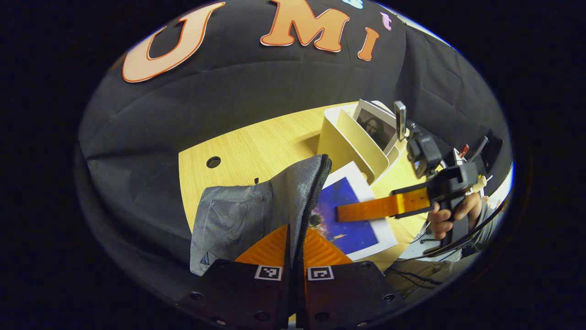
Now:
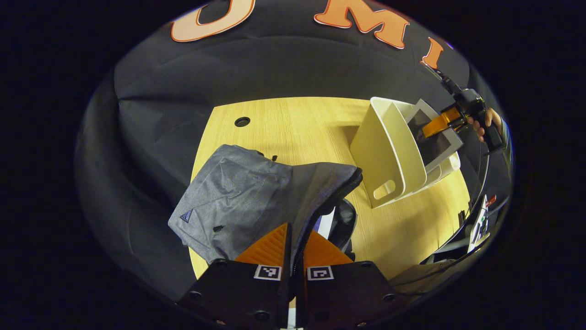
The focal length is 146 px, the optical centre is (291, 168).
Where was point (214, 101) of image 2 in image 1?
[178, 147]
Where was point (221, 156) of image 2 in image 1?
[209, 199]
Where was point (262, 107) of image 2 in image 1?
[226, 142]
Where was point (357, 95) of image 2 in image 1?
[306, 107]
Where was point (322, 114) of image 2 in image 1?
[282, 135]
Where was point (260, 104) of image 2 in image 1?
[223, 140]
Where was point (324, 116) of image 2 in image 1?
[285, 135]
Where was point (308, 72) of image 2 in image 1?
[258, 98]
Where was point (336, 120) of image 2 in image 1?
[297, 136]
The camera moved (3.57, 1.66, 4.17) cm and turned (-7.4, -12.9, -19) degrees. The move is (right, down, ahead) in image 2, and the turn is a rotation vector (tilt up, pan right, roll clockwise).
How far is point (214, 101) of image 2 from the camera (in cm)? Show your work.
In image 1: (178, 147)
Lens distortion: too large to triangulate
Depth ≈ 47.2 cm
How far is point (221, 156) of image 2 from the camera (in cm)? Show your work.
In image 1: (209, 199)
Lens distortion: too large to triangulate
Depth ≈ 33.8 cm
